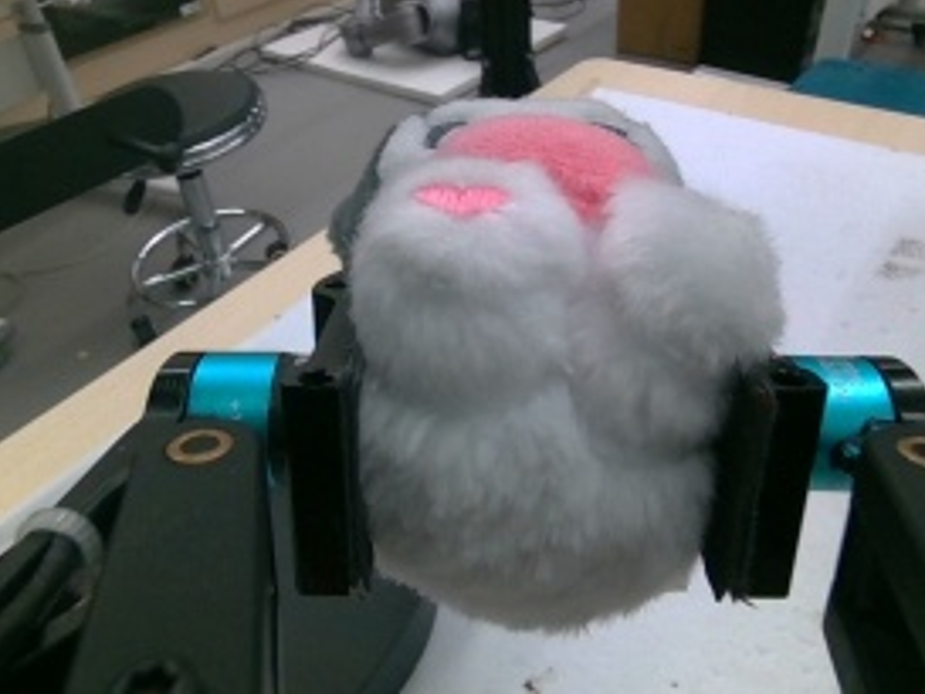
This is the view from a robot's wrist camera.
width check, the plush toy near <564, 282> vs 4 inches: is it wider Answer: no
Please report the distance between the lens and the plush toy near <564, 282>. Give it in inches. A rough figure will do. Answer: 3 inches
